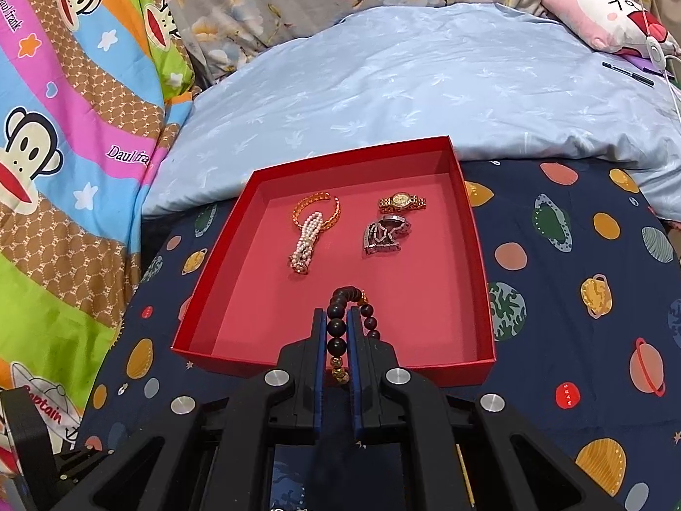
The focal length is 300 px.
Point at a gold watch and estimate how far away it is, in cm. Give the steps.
Pixel: (402, 200)
Edges: (378, 204), (424, 198)
Span in pixels = sqrt((424 - 378)**2 + (204 - 198)**2) = 46 px
Physical span ~ 4.9 cm
Depth = focal length * physical span / span in pixels = 300 * 4.9 / 46 = 32.0 cm
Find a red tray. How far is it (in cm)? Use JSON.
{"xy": [249, 307], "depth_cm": 28.8}
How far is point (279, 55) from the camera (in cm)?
84.0
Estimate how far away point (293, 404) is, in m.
0.072
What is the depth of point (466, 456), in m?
0.062
